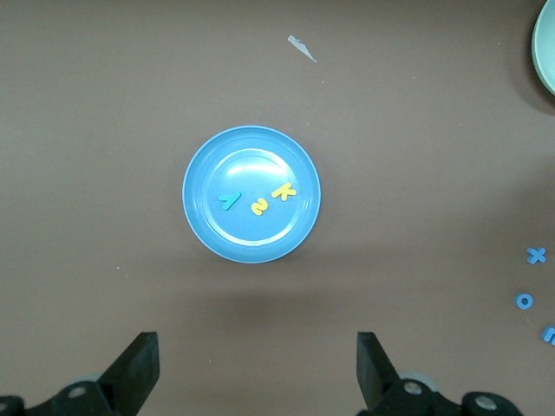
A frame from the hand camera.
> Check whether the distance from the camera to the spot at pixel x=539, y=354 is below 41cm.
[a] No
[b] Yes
[a] No
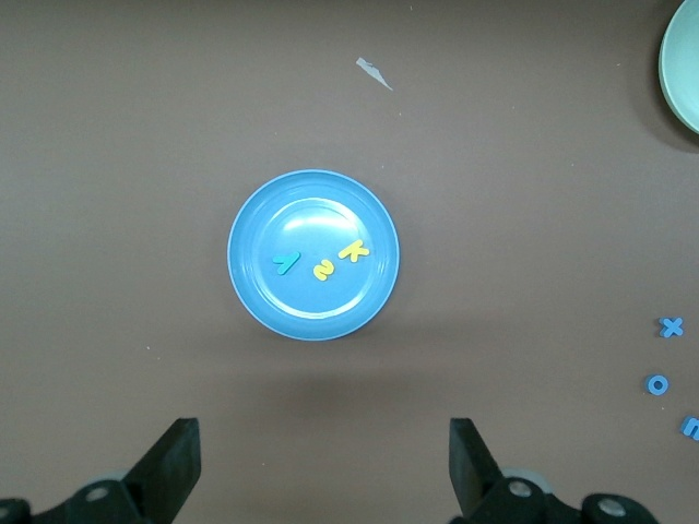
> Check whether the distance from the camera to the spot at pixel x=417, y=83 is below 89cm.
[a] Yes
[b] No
[a] Yes
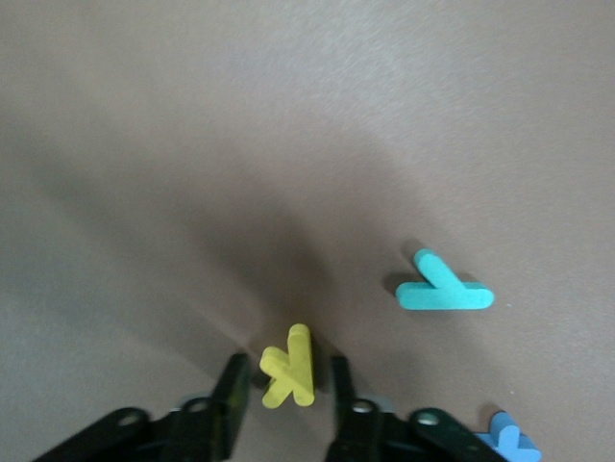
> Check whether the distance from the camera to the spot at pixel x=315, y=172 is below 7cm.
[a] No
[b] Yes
[a] No
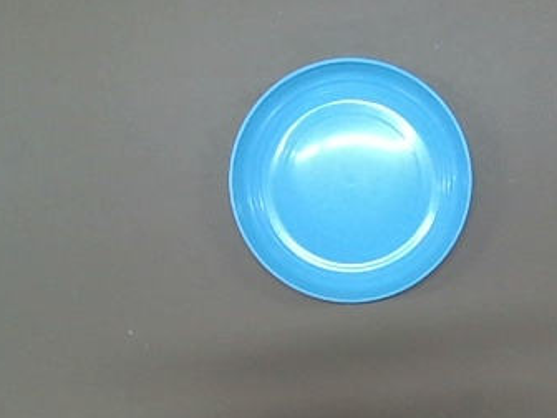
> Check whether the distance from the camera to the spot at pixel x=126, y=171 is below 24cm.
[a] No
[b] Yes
[a] No
